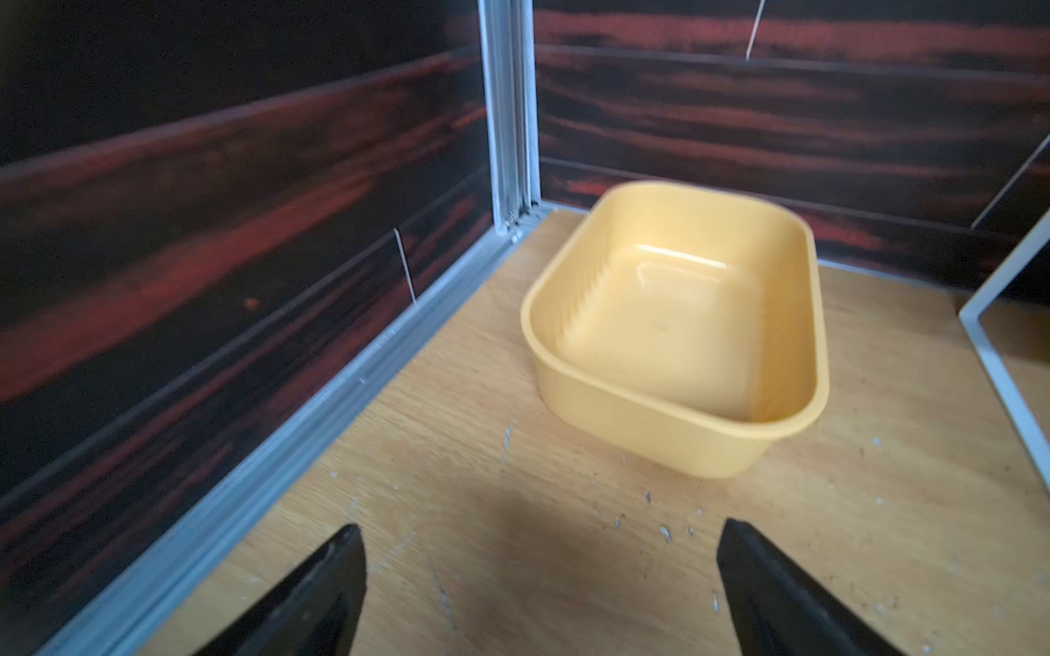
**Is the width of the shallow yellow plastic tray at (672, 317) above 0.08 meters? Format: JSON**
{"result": true}

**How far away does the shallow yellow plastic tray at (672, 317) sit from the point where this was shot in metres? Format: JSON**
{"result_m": 0.32}

